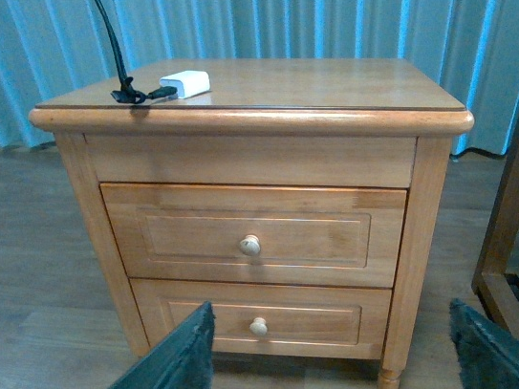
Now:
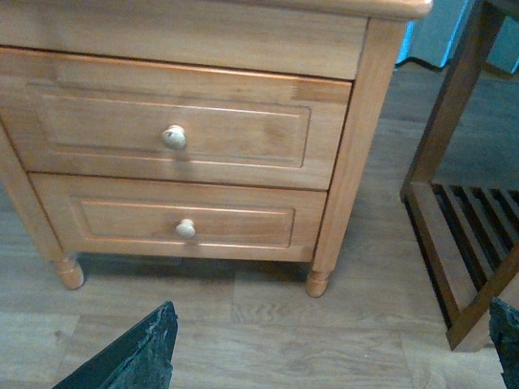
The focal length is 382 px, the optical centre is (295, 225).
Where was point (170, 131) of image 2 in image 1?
[247, 240]
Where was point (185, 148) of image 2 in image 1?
[259, 254]
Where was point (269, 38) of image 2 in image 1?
[330, 160]
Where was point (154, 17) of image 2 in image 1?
[236, 152]
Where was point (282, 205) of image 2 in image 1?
[348, 303]
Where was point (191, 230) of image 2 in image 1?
[263, 328]
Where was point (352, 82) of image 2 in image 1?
[407, 190]
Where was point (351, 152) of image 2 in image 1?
[412, 251]
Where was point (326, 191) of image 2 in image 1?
[391, 289]
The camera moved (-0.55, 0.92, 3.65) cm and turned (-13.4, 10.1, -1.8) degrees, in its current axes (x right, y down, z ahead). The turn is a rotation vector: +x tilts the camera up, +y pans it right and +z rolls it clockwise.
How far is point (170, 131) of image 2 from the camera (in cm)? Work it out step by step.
Match in image 1: (247, 240)
Lens distortion: small
Without the rotation = (247, 240) rotated by (13.4, -10.1, 1.8) degrees = (175, 146)
Parallax in y = 146 − 131 = 15 px
Pixels from centre = 146 − 225 = -79 px
Depth = (focal length × move down − pixels from centre × move ahead) ÷ parallax = (382 × 0.92 − (-79) × 3.65) ÷ 15 = (351.44 − (-288.35)) ÷ 15 = 639.79 ÷ 15 = 42.7 cm
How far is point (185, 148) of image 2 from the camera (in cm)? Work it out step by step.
Match in image 1: (259, 254)
Lens distortion: small
Without the rotation = (259, 254) rotated by (13.4, -10.1, 1.8) degrees = (189, 161)
Parallax in y = 161 − 148 = 13 px
Pixels from centre = 161 − 225 = -64 px
Depth = (focal length × move down − pixels from centre × move ahead) ÷ parallax = (382 × 0.92 − (-64) × 3.65) ÷ 13 = (351.44 − (-233.6)) ÷ 13 = 585.04 ÷ 13 = 45.0 cm
